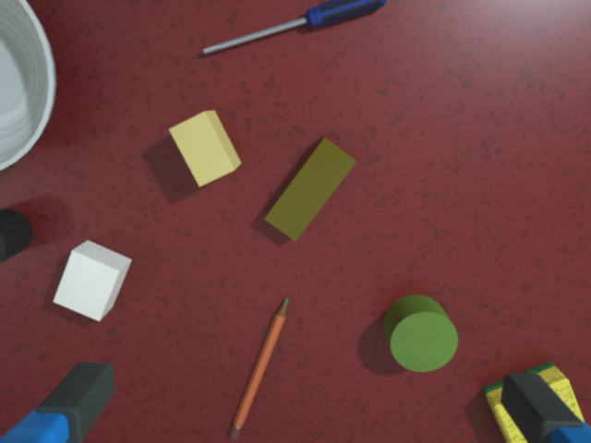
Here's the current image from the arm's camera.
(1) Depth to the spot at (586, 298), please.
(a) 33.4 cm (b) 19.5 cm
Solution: a
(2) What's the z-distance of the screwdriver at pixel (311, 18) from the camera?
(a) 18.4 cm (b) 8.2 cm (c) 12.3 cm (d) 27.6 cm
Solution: d
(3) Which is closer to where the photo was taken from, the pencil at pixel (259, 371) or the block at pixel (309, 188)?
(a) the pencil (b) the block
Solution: b
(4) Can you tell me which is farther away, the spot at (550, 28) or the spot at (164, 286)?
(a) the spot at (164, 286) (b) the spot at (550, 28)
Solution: a
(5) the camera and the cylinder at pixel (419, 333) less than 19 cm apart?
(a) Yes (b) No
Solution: b
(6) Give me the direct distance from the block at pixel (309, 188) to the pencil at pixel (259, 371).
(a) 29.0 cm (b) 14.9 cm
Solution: b
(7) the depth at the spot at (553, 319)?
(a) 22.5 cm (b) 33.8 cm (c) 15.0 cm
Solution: b
